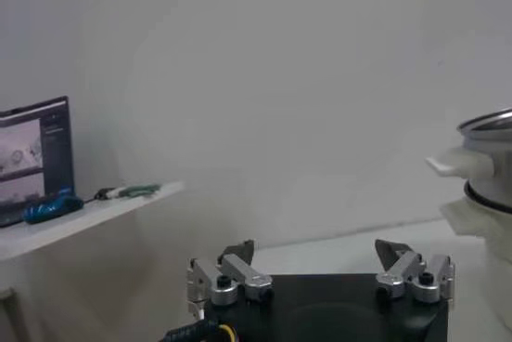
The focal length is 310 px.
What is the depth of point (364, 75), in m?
0.64
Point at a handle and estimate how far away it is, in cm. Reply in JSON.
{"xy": [467, 164], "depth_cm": 27.8}
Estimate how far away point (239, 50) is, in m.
0.67
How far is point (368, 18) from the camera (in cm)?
61.3
